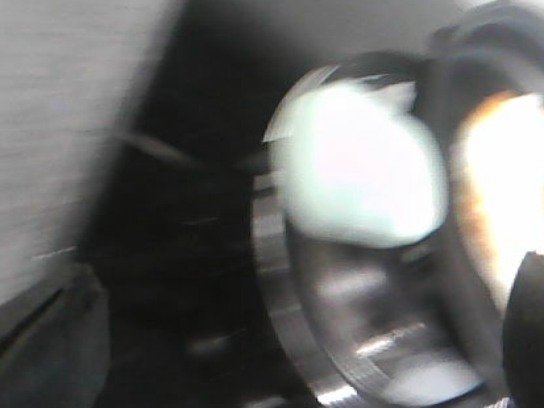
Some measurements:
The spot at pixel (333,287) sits 26.4 cm from the camera.
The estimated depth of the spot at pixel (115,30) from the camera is 24.9 cm.
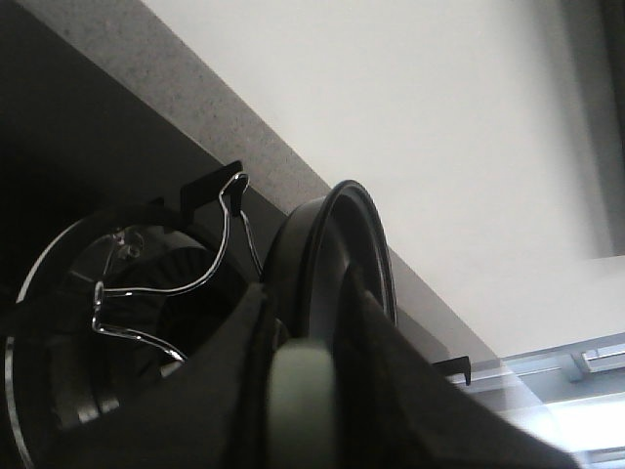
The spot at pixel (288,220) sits 19.7 cm from the camera.
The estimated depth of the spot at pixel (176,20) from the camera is 40.4 cm.
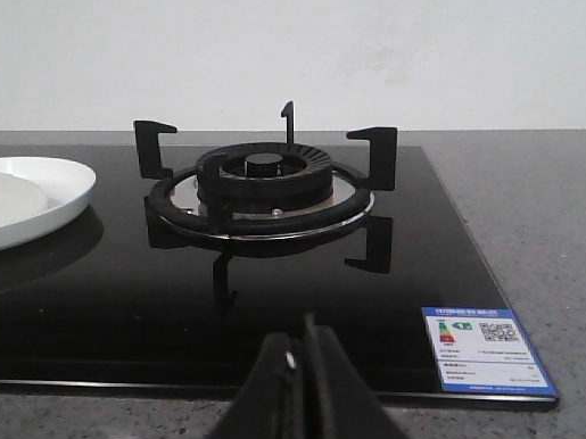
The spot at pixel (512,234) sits 40.6 cm from the camera.
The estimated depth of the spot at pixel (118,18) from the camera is 68.2 cm.
